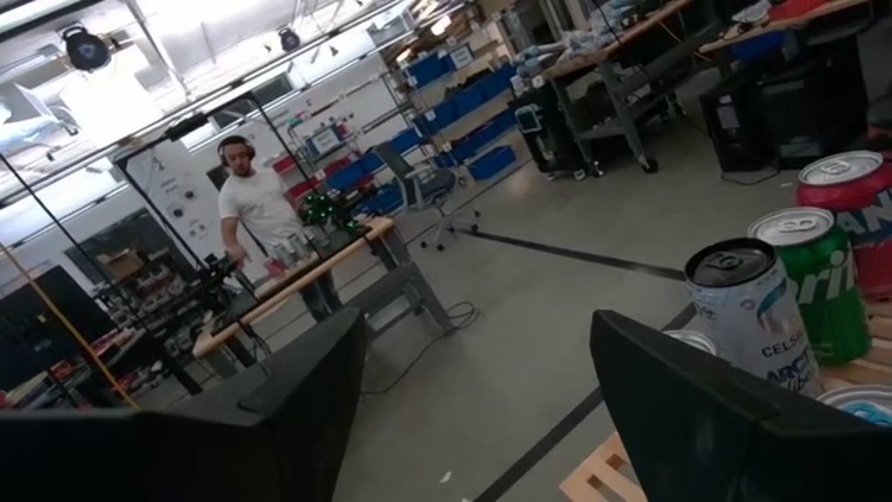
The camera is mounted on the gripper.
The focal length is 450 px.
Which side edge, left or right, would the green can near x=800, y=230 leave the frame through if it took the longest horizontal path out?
left
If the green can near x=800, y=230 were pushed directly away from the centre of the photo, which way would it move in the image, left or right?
right
